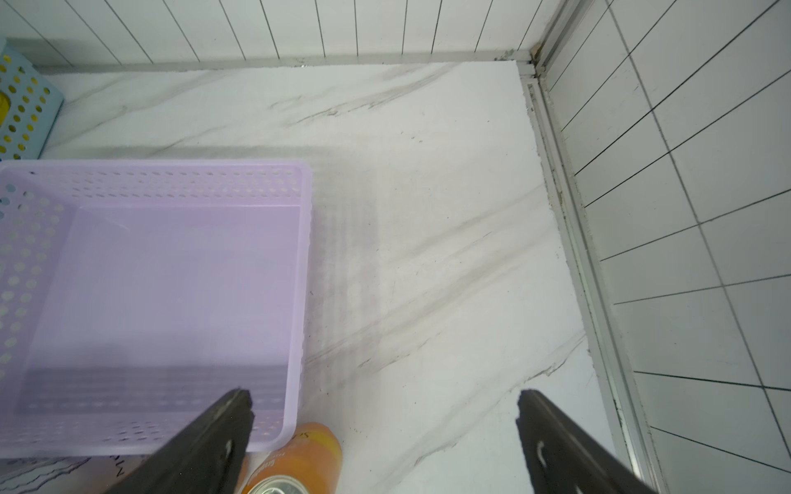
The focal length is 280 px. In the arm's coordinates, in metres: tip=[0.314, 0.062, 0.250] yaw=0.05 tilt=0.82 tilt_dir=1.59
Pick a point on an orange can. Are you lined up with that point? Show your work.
Orange can: pixel (300, 469)
Where the gripper would land, going straight down: (377, 372)
Gap right in the image ≈ -0.056 m
Gap up in the image ≈ -0.056 m
Image right, in the arm's axes = (cos(yaw), sin(yaw)) = (cos(0.05), sin(0.05)) = (0.999, 0.050)
Image up, in the arm's axes = (-sin(yaw), cos(yaw)) = (-0.050, 0.999)
Move = gap right × image right + gap up × image up = -0.056 × (0.999, 0.050) + (-0.056) × (-0.050, 0.999) = (-0.053, -0.059) m
Goal = tip + move = (0.314, 0.062) + (-0.053, -0.059) = (0.261, 0.003) m
Length of the move = √((-0.053)² + (-0.059)²) = 0.079 m
Lined up (within 0.02 m)? 0.079 ≥ 0.02, so no
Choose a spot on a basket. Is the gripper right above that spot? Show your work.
Basket: pixel (155, 256)
Where the gripper would land, going straight down: (377, 372)
Gap right in the image ≈ -0.278 m
Gap up in the image ≈ 0.122 m
Image right, in the arm's axes = (cos(yaw), sin(yaw)) = (cos(0.05), sin(0.05)) = (0.999, 0.050)
Image up, in the arm's axes = (-sin(yaw), cos(yaw)) = (-0.050, 0.999)
Move = gap right × image right + gap up × image up = -0.278 × (0.999, 0.050) + 0.122 × (-0.050, 0.999) = (-0.284, 0.108) m
Goal = tip + move = (0.314, 0.062) + (-0.284, 0.108) = (0.030, 0.170) m
Length of the move = √((-0.284)² + 0.108²) = 0.304 m
Lined up (within 0.02 m)? 0.304 ≥ 0.02, so no
